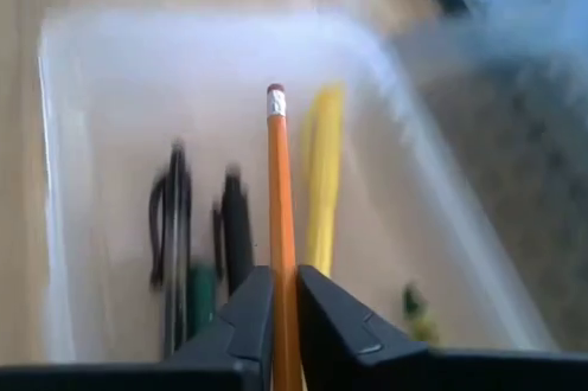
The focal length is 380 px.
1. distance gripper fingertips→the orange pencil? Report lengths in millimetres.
Distance from the fingertips to the orange pencil: 34 millimeters.
